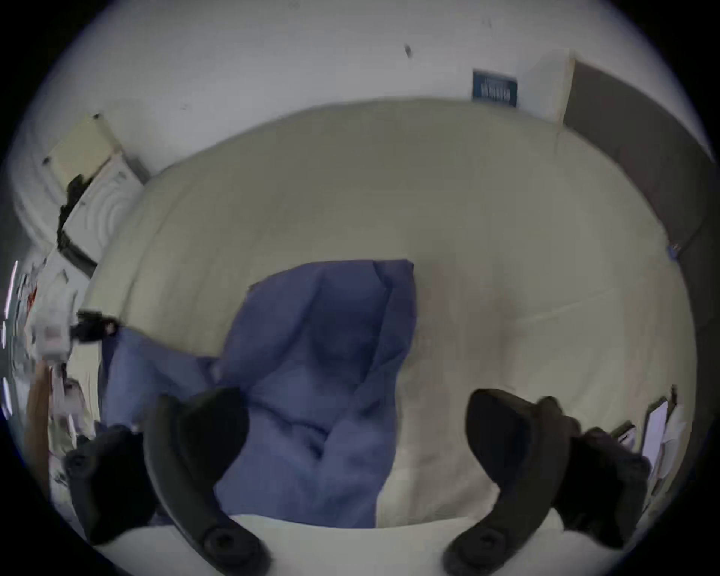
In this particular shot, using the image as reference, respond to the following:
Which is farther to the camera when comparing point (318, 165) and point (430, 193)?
point (318, 165)

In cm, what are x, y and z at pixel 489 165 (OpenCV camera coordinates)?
(17.9, -17.1, 22.9)

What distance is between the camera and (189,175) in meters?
0.444

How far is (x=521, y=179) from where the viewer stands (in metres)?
0.208

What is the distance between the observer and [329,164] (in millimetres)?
280

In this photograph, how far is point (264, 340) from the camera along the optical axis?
0.637ft

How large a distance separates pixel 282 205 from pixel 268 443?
27.0 centimetres

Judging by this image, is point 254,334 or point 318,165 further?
point 318,165

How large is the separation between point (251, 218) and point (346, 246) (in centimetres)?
15.1

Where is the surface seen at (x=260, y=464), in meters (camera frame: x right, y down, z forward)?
(-0.095, 0.167, 0.142)

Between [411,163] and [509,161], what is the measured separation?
6.12 inches

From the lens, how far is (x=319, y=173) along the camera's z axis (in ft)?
0.891

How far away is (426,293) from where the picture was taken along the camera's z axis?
6.56 inches

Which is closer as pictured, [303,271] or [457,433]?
[457,433]

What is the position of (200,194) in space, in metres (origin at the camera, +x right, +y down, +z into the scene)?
(-0.340, -0.200, 0.341)

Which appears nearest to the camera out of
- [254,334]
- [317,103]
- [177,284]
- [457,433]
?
[457,433]

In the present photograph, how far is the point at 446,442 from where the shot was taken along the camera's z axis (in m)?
0.115

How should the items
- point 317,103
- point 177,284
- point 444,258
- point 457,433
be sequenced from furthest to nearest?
point 317,103 > point 177,284 > point 444,258 > point 457,433

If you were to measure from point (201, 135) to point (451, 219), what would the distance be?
3.902 ft

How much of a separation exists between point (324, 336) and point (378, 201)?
15.3 cm

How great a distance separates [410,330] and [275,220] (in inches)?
7.87

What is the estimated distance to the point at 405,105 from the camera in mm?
388

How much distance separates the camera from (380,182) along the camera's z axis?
24.0 centimetres
